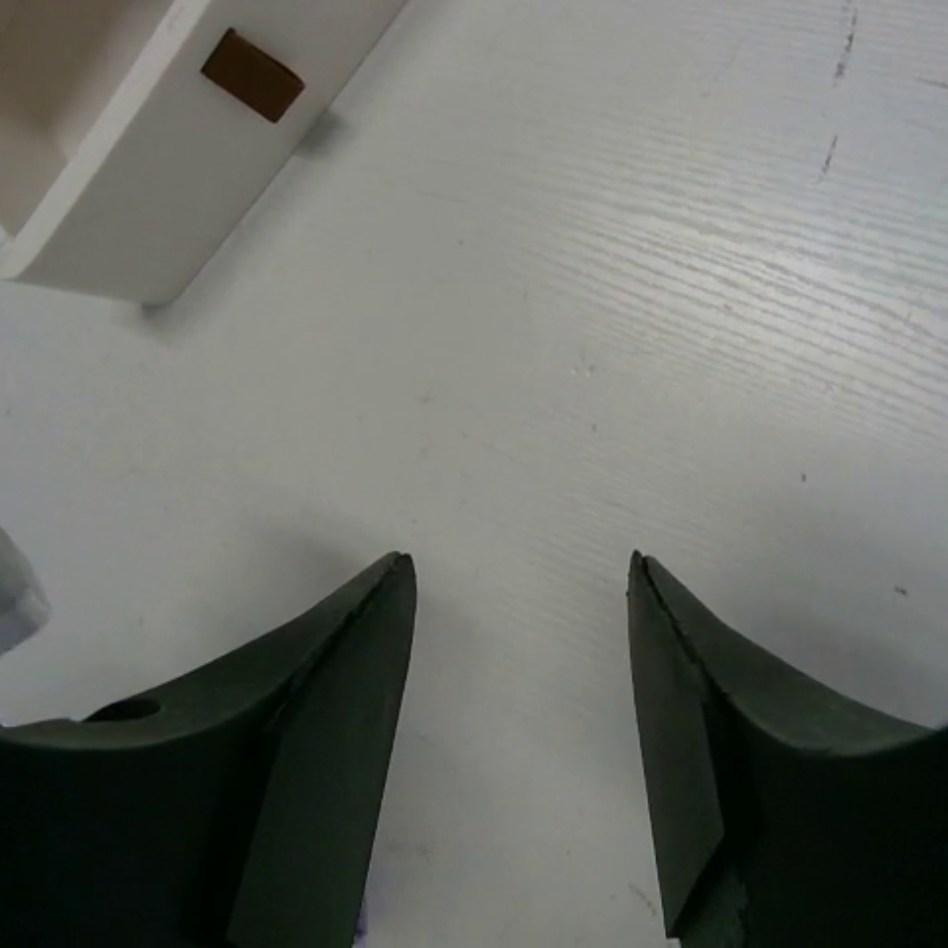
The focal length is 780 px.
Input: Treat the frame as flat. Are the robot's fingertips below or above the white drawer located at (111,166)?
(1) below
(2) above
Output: 1
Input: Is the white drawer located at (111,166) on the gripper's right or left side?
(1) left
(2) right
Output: 1
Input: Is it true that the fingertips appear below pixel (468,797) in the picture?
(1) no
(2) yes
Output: 1
